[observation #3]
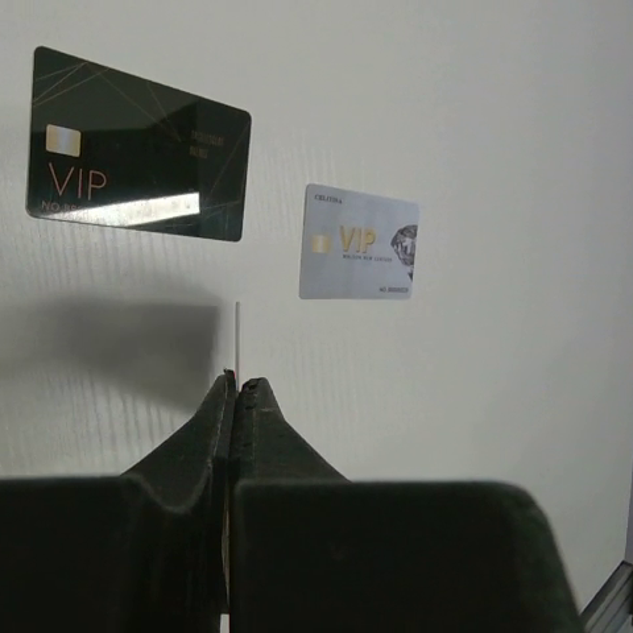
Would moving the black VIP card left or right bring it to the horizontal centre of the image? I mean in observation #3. right
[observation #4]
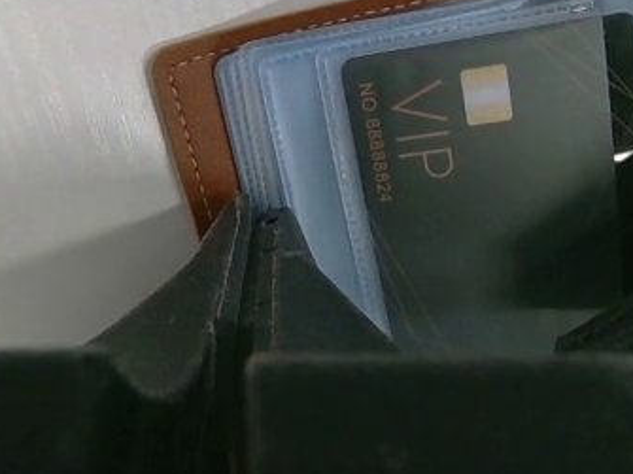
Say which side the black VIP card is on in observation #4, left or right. right
